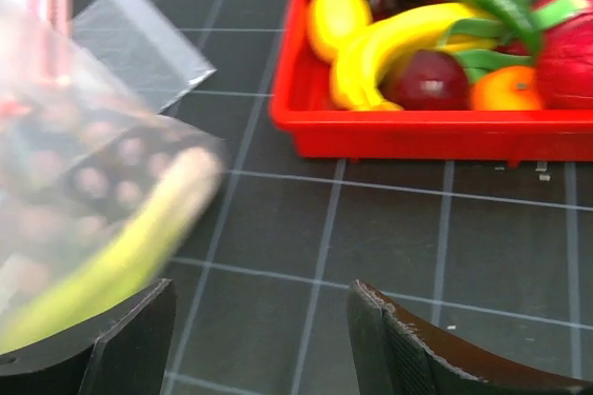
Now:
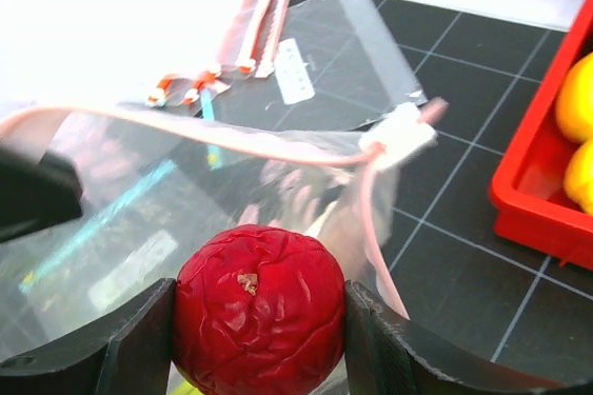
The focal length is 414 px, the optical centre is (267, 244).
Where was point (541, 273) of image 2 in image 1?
[341, 180]
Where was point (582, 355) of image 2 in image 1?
[384, 232]
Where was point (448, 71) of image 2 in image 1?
[226, 40]
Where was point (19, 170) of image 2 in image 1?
moved
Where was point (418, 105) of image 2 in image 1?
[209, 76]
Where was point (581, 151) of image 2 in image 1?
[333, 67]
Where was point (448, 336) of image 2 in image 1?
[283, 258]
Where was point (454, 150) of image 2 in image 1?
[245, 104]
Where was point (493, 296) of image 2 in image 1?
[309, 212]
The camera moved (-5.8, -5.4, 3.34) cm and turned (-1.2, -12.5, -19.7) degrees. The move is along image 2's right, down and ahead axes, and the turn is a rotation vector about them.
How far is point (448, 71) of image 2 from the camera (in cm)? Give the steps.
Match in image 1: (226, 40)
Lens distortion: small
Corrected for the turn = (226, 40) rotated by (1.2, 12.5, 19.7) degrees = (390, 39)
Shift in x = 390 - 448 = -58 px
Pixels from centre = 390 - 267 = 123 px
Depth = (focal length * move right - pixels from centre * move ahead) / shift = (414 * (-5.8) - 123 * 3.34) / (-58) = (-2401.2 - 410.82) / (-58) = -2812.02 / (-58) = 48.5 cm
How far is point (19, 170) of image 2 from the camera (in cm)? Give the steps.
Match in image 1: it moved, so can't triangulate
Depth by eye ~ 11.1 cm
